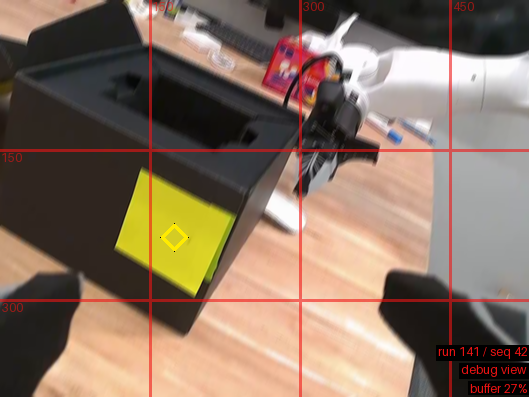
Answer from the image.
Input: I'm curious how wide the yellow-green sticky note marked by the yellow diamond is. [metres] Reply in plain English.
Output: Looks like 0.080 m.
